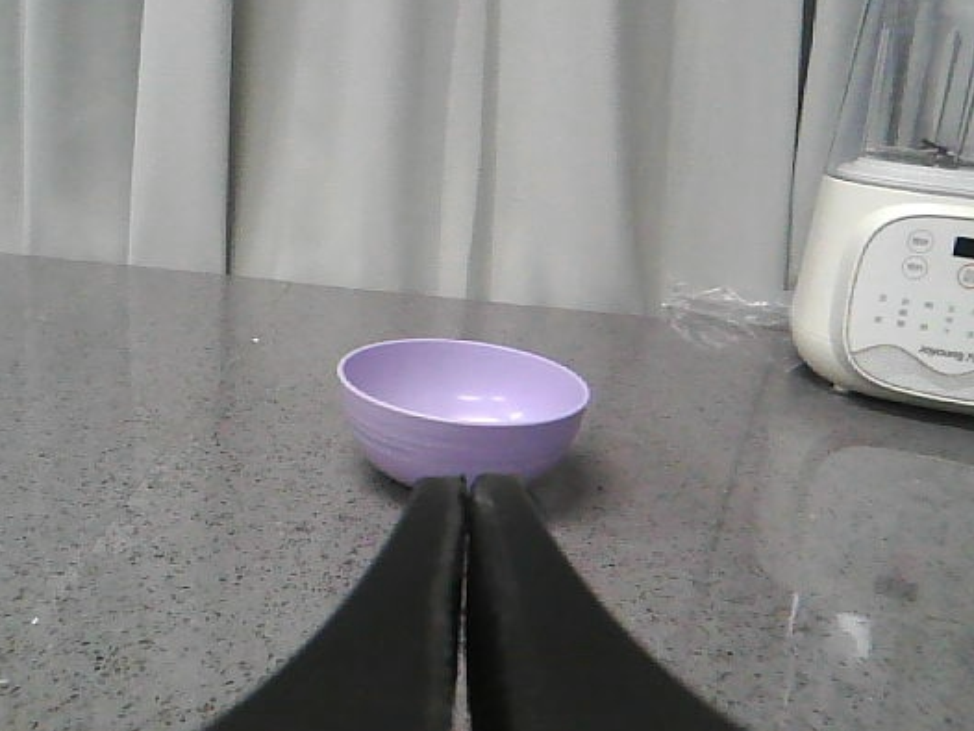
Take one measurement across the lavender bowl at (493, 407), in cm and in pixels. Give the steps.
Real span ≈ 12.5 cm
Endpoints: (347, 414), (585, 403)
Span in the image = √((585 - 347)² + (414 - 403)²) = 238 px
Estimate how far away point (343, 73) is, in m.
0.880
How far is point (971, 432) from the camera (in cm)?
67.2
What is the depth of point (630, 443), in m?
0.578
